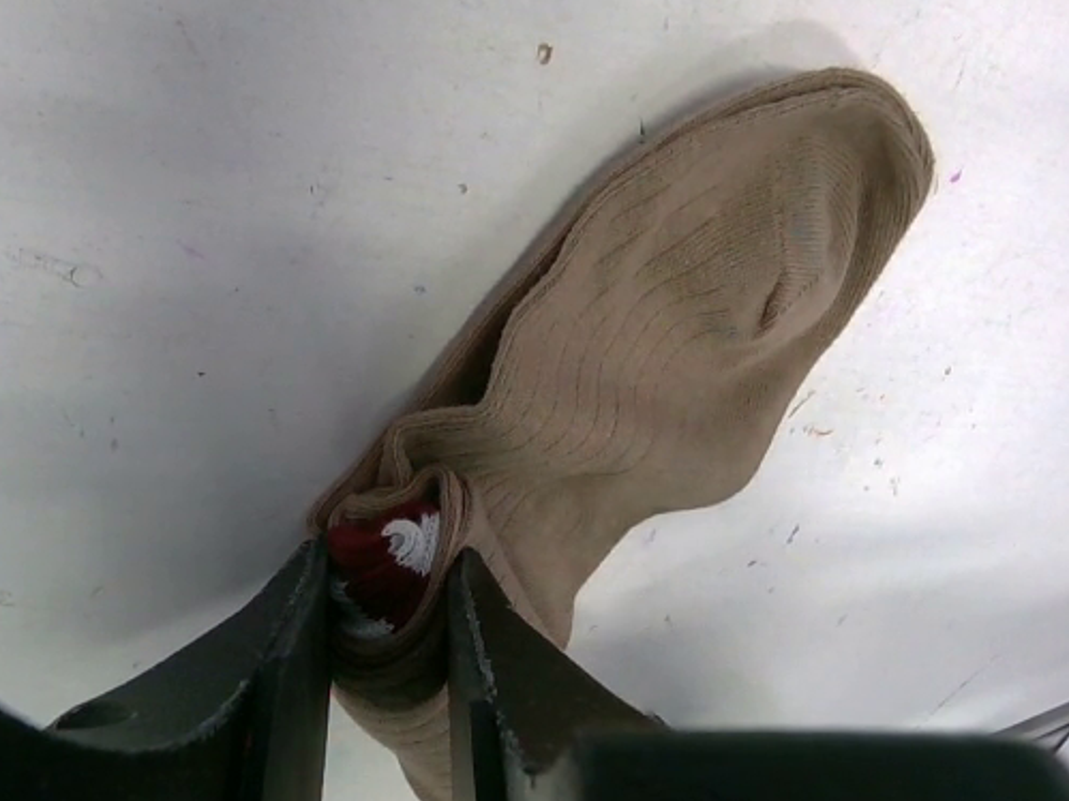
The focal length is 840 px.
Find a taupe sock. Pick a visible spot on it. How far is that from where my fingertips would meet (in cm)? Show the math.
Where the fingertips would meet: pixel (394, 563), depth ≈ 14.9 cm
Taupe sock: pixel (618, 384), depth ≈ 16.2 cm
Ahead = object depth − fingertip depth = 16.2 − 14.9 = 1.3 cm
Right of the fingertips ≈ 4.3 cm
Down from the fingertips ≈ -3.3 cm
Total distance = √(ahead² + right² + down²) = √(1.3² + 4.3² + (-3.3)²) = 5.6 cm
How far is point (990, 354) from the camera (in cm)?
24.7
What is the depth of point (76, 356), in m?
0.117
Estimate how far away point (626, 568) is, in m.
0.214
